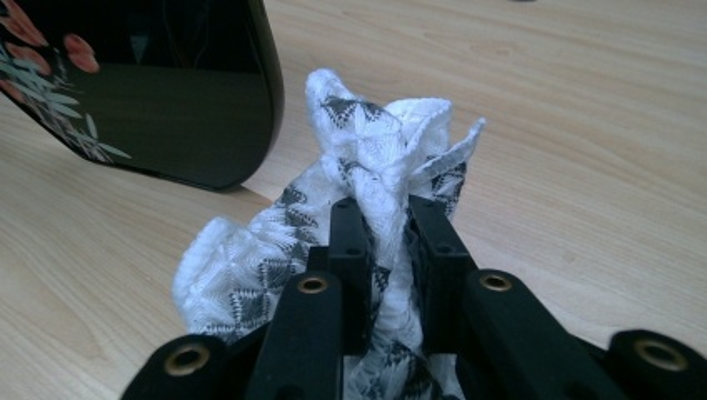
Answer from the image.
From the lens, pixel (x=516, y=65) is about 0.259 meters away.
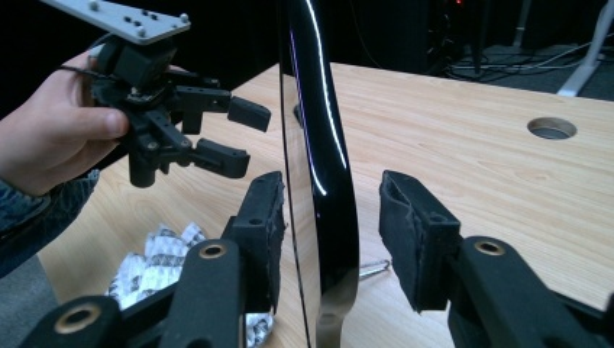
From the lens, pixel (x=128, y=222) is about 0.413 meters away.
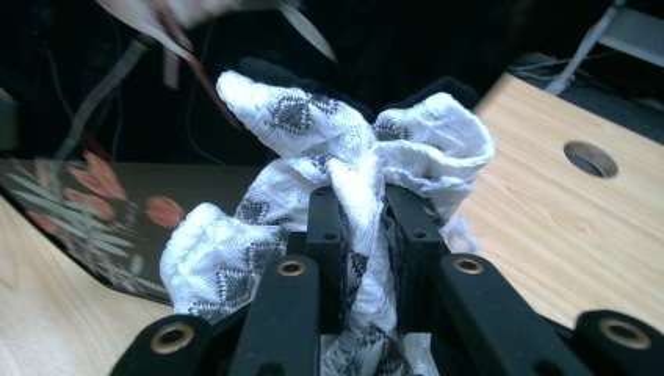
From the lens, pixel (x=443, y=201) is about 0.094 meters away.
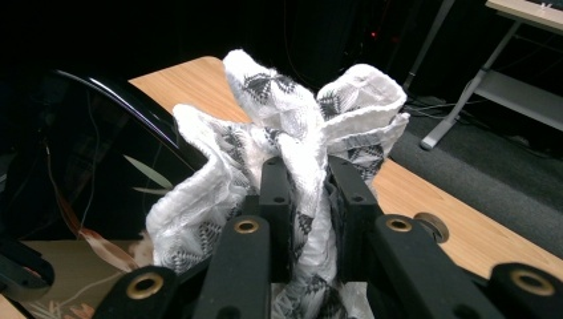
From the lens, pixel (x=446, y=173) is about 1.454 meters away.
